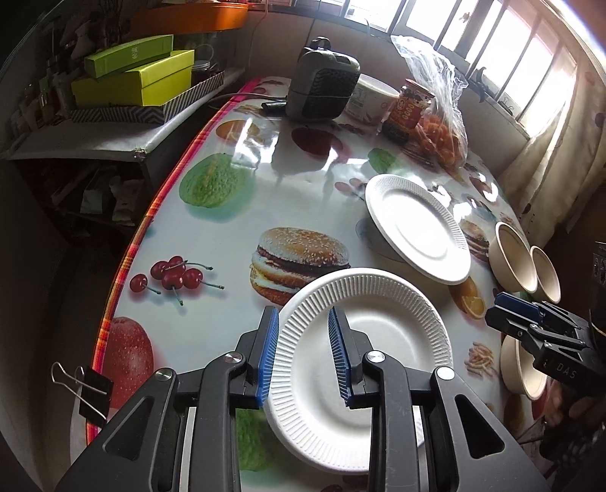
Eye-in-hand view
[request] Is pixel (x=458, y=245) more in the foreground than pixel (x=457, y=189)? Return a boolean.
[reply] True
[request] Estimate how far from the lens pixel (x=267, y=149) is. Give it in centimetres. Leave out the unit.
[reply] 29.0
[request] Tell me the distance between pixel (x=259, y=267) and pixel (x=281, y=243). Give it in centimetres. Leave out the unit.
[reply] 3.3
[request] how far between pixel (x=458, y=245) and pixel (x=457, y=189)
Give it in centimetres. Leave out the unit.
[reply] 18.8
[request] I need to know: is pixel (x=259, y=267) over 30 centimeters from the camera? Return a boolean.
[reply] False
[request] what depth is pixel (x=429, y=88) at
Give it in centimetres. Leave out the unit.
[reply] 34.9
